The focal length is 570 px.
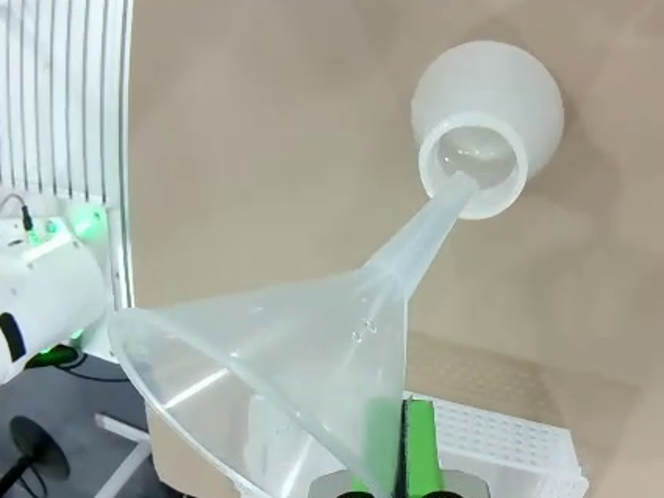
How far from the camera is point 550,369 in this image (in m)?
0.44

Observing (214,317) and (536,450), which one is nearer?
(214,317)

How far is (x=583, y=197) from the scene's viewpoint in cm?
38.2

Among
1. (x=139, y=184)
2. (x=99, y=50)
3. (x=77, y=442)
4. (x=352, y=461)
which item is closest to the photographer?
(x=352, y=461)

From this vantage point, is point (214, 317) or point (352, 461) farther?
point (214, 317)

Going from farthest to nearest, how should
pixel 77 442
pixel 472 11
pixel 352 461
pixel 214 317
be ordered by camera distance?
pixel 77 442
pixel 472 11
pixel 214 317
pixel 352 461

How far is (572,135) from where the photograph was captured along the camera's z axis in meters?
0.37

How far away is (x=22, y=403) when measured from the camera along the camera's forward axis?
7.221ft

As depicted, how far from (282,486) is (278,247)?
333mm

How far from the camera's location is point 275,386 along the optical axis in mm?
119

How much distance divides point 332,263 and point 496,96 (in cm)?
23.5

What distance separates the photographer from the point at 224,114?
1.452 ft

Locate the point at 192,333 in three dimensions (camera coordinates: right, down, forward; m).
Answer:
(-0.032, 0.019, 0.128)

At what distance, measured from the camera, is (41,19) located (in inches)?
24.18

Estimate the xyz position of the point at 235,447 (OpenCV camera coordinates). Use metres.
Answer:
(-0.027, 0.054, 0.147)

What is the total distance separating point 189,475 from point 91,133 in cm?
43.1

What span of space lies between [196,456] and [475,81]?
0.52m

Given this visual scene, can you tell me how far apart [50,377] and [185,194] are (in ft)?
6.45

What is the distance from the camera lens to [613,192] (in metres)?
0.37

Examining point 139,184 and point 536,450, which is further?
point 139,184

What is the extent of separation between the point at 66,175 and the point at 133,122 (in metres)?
0.28

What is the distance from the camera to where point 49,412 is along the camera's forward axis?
2150mm

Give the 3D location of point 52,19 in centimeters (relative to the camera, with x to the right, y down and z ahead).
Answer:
(-35.1, -28.9, 61.0)
